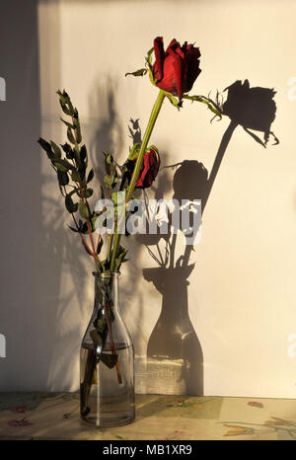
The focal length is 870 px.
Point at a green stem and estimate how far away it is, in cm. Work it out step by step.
Location: (138, 165)
Edges: (111, 269), (162, 90)
Size in the image = sqrt((162 - 111)^2 + (269 - 90)^2) = 186 px
Real size ≈ 23.2 cm
Depth = focal length * real size / size in the image = 870 * 23.2 / 186 = 108.5 cm
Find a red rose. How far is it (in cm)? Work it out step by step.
Location: (176, 66)
Edges: (171, 41), (180, 101)
Size in the image = sqrt((180 - 171)^2 + (101 - 41)^2) = 61 px
Real size ≈ 7.1 cm
Depth = focal length * real size / size in the image = 870 * 7.1 / 61 = 101.3 cm
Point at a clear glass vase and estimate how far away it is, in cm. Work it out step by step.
Location: (108, 361)
Edges: (106, 274), (108, 424)
Size in the image = sqrt((108 - 106)^2 + (424 - 274)^2) = 150 px
Real size ≈ 18.6 cm
Depth = focal length * real size / size in the image = 870 * 18.6 / 150 = 107.9 cm
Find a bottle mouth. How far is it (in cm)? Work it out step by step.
Location: (107, 274)
Edges: (93, 274), (119, 273)
Size in the image = sqrt((119 - 93)^2 + (274 - 273)^2) = 26 px
Real size ≈ 3.3 cm
Depth = focal length * real size / size in the image = 870 * 3.3 / 26 = 110.4 cm
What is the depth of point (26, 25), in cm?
121.5
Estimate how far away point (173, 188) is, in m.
1.19
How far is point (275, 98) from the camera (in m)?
1.17
